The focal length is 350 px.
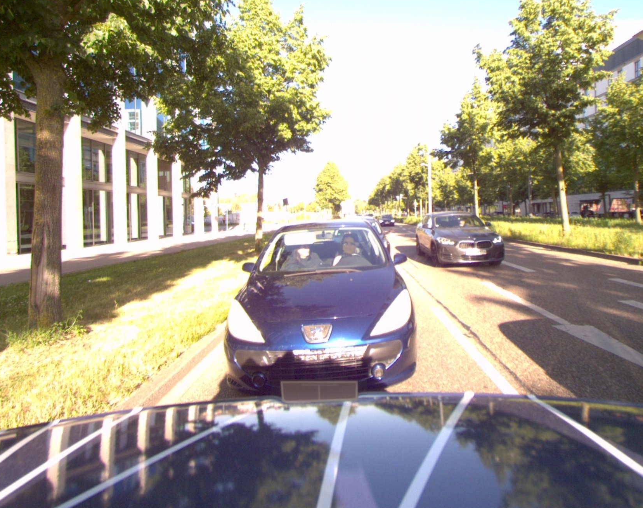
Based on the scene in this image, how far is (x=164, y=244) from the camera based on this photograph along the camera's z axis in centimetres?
2301

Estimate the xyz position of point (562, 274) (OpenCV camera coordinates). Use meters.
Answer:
(6.00, 0.52, 8.37)

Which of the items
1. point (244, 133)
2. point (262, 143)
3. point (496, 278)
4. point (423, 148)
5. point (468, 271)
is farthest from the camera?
point (423, 148)

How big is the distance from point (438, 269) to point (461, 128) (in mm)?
18532

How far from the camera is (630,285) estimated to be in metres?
6.94

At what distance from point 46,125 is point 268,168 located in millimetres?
13300

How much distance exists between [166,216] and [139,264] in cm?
2038

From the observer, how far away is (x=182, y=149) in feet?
44.2

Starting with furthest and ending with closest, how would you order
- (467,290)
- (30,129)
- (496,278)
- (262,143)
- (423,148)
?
(423,148) → (262,143) → (496,278) → (467,290) → (30,129)

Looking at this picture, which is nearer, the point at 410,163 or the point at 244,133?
the point at 244,133

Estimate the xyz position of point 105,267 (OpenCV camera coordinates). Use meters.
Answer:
(-7.48, 0.40, 13.23)

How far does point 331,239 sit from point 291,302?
136 centimetres

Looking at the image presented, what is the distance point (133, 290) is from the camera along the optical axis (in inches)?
346

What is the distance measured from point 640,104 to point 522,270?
2165cm

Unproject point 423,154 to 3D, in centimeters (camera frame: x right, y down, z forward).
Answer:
(1306, -1257, 4259)

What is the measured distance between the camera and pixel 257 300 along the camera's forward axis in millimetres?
3468

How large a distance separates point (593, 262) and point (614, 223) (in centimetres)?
1804

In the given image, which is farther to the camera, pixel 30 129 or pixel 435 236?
pixel 435 236

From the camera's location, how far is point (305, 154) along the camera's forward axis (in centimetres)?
1683

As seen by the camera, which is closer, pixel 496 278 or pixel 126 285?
pixel 496 278

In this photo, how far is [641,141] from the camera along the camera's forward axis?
21096 millimetres

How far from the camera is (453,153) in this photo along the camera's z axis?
23998mm

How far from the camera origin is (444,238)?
949 cm
